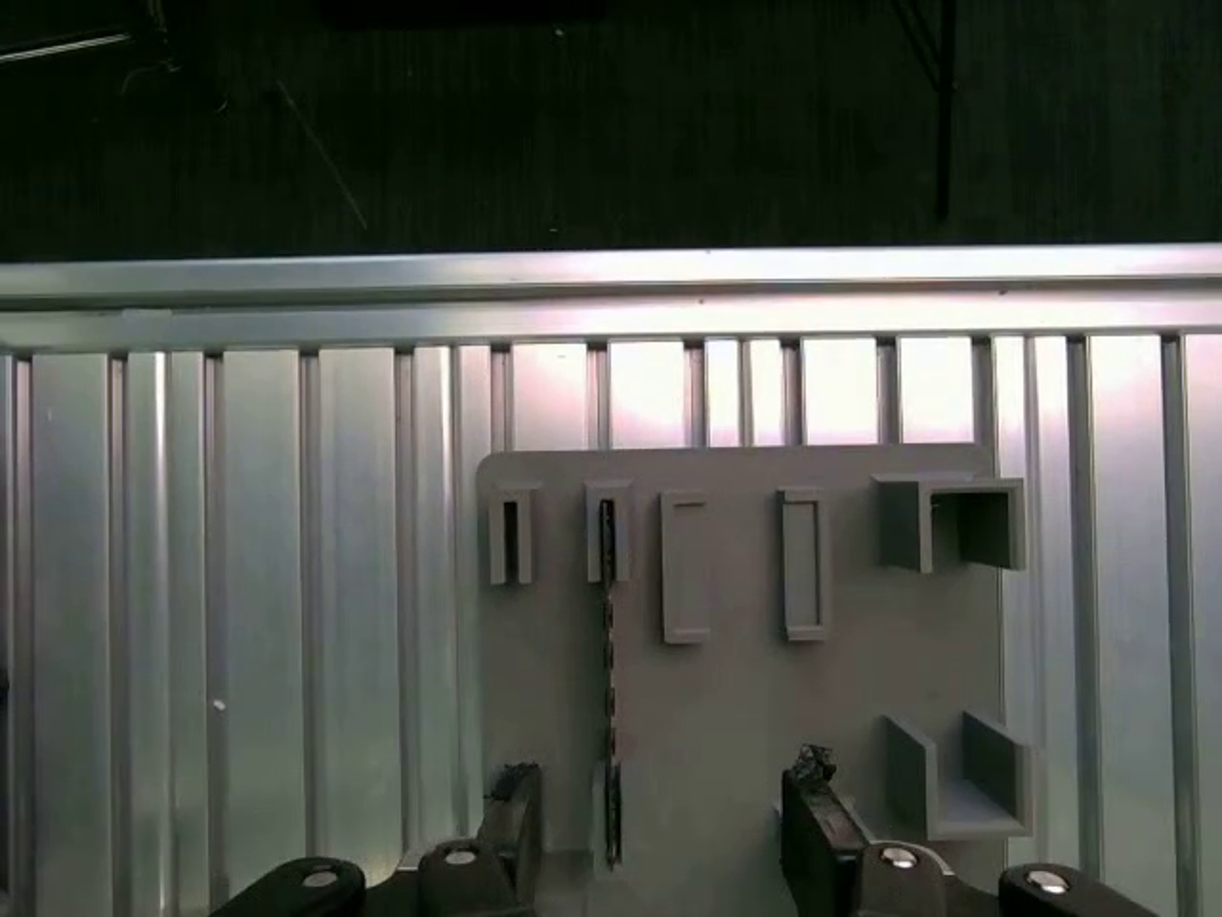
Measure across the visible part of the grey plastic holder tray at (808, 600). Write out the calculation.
Physical size ≈ 20.8 cm
Opposite edges: (483, 688), (1000, 675)
Size in the image = √((1000 − 483)² + (688 − 675)²) = 517 px
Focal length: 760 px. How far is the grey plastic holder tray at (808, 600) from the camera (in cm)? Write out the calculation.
Depth = focal length × physical size / size in the image = 760 × 20.8 / 517 = 30.6 cm
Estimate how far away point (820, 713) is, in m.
0.301
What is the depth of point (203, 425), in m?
0.309
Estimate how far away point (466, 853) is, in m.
0.104
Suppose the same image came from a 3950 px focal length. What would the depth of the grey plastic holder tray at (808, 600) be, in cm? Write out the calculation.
Depth = focal length × physical size / size in the image = 3950 × 20.8 / 517 = 158.9 cm
